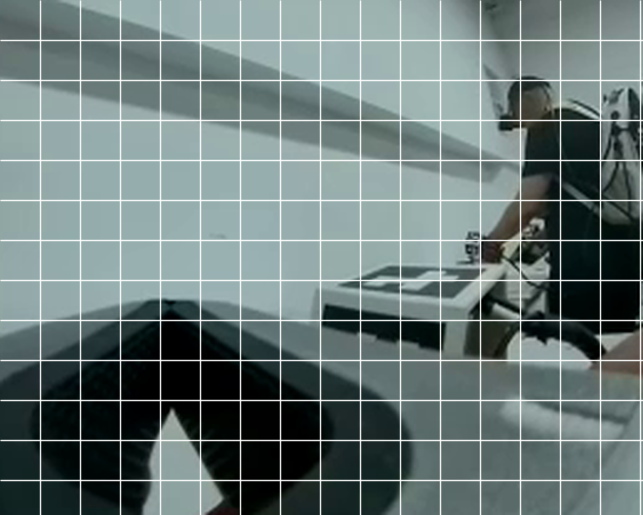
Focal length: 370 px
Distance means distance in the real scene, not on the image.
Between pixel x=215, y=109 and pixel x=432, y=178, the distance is 1409 millimeters.
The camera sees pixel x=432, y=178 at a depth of 2068 millimeters.
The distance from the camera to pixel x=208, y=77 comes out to 927 millimeters.
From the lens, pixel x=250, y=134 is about 1075 millimeters away.
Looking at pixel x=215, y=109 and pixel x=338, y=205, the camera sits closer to pixel x=215, y=109.
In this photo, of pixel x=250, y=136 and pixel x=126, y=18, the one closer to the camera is pixel x=126, y=18.
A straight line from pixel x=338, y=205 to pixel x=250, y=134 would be 483 millimeters long.
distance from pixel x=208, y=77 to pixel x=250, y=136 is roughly 225 millimeters
